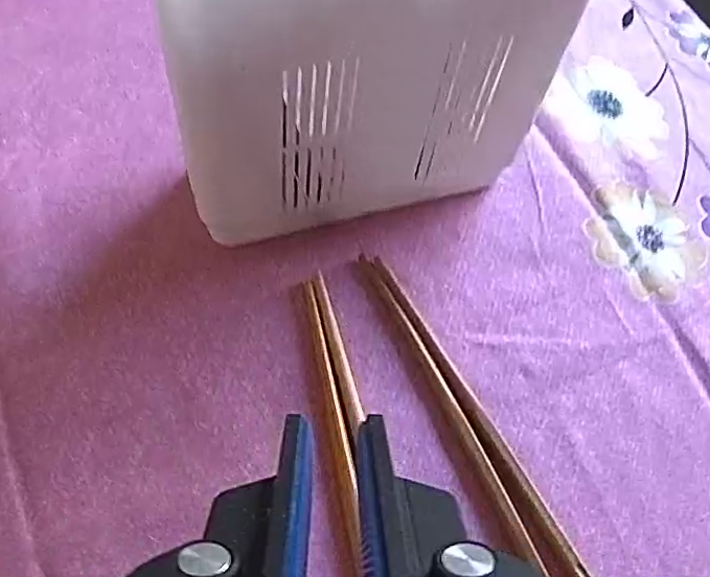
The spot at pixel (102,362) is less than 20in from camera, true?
Yes.

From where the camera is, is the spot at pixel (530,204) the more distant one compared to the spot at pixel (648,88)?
No.

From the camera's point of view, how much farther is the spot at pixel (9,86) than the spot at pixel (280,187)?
2.5in.

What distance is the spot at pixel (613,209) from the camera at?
11.1in.

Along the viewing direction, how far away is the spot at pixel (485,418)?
9.0in.

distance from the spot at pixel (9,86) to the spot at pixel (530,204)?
10.5in.

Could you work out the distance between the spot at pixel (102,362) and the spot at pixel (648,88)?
12.4in.

